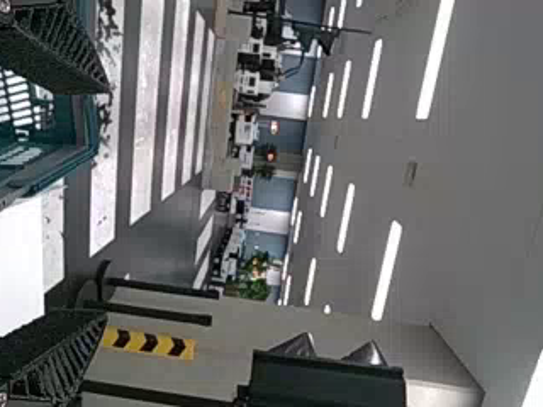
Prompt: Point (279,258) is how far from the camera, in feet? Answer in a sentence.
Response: The range from the camera to point (279,258) is 39.1 ft.

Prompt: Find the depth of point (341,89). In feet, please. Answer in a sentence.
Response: As far as I can tell, point (341,89) is 28.5 ft from the camera.

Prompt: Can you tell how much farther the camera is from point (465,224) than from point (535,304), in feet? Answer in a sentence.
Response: The extra depth of point (465,224) over point (535,304) is 2.7 ft.

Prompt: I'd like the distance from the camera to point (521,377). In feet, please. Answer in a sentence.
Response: The depth of point (521,377) is 7.1 ft.

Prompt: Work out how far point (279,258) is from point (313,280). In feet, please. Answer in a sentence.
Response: In the real scene, point (279,258) and point (313,280) are separated by 10.9 ft, point to point.

